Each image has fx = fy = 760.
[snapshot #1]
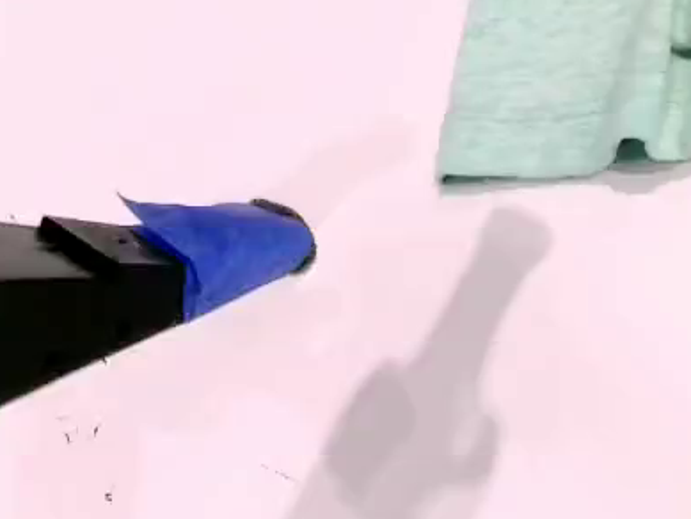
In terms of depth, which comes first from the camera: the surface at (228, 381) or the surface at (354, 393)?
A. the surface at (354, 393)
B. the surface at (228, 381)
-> A.
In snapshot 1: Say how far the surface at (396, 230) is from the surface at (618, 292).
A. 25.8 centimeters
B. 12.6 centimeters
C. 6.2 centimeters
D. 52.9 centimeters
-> C.
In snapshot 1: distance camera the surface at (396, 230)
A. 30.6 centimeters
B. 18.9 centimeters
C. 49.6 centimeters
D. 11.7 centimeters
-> B.
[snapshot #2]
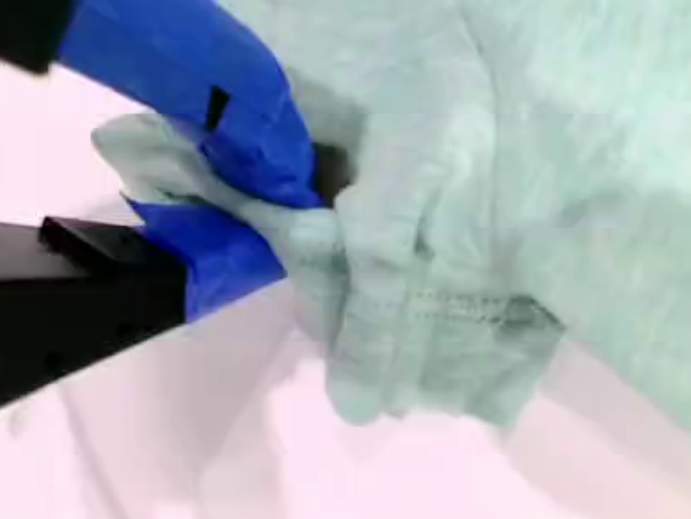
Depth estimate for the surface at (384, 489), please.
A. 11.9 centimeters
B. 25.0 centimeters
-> A.
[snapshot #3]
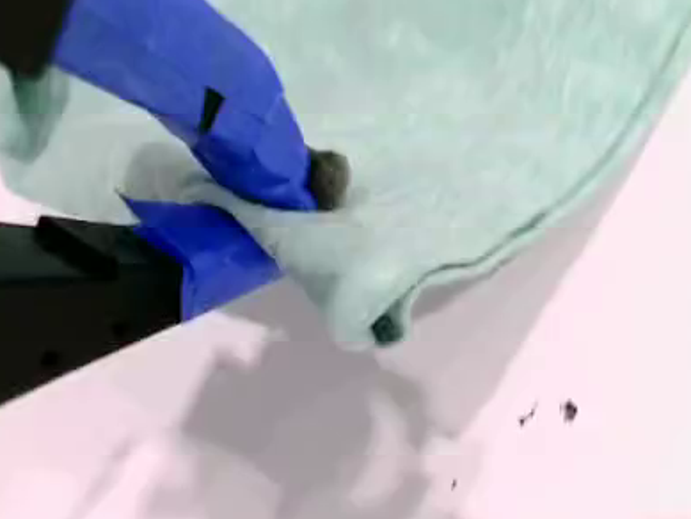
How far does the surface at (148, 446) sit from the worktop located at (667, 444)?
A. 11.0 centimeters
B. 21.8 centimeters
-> A.
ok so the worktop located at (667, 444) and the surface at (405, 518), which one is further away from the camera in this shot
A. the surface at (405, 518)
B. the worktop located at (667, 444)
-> A.
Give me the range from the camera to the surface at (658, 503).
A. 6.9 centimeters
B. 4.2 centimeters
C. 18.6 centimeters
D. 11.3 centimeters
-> D.
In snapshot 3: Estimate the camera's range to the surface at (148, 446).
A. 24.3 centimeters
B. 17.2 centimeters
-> B.
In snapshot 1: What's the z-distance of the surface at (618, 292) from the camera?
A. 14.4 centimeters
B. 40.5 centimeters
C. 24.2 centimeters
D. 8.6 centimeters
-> A.
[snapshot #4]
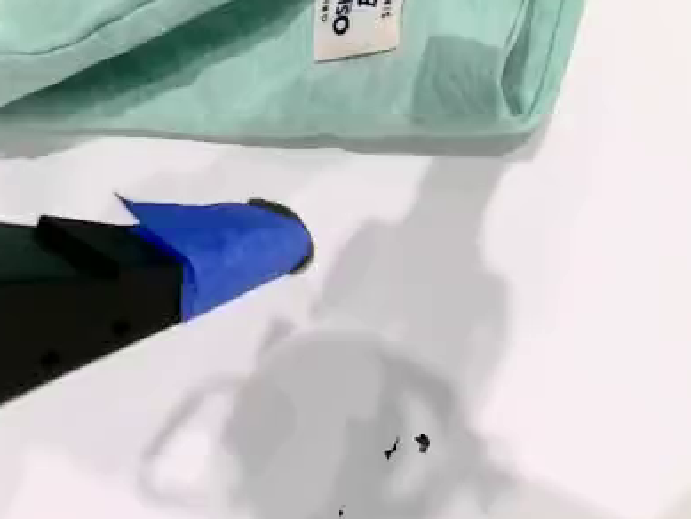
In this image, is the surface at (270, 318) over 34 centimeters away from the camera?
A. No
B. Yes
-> A.
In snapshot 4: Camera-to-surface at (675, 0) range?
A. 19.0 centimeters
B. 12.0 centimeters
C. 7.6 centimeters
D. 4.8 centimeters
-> B.
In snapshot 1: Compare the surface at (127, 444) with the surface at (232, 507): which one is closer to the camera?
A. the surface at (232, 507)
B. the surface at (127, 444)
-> A.
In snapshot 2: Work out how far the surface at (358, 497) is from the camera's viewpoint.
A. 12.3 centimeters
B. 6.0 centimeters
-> A.
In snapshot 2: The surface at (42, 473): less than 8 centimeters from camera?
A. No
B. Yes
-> A.
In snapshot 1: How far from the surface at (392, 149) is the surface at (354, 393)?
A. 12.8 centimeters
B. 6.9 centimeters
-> B.
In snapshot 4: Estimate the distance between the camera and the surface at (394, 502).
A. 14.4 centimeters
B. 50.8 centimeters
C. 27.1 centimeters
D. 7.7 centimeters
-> A.
